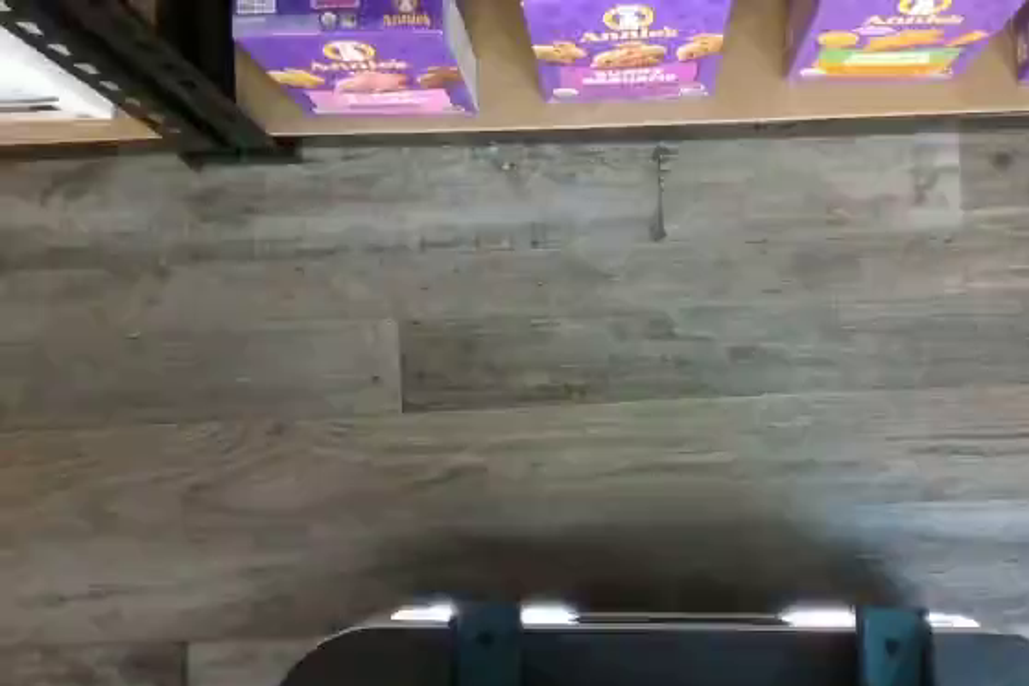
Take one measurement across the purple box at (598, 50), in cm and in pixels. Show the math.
Real span ≈ 13.9 cm
Opposite edges: (533, 50), (721, 50)
Apparent span = 721 − 533 = 188 px
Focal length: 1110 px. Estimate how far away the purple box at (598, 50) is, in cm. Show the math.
Distance from the camera = focal length × real span / apparent span = 1110 × 13.9 / 188 = 82.1 cm
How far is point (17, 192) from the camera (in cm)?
100.8
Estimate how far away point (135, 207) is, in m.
1.005
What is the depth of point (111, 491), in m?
1.003
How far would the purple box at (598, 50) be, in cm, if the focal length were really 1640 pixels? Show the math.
Distance from the camera = focal length × real span / apparent span = 1640 × 13.9 / 188 = 121.3 cm
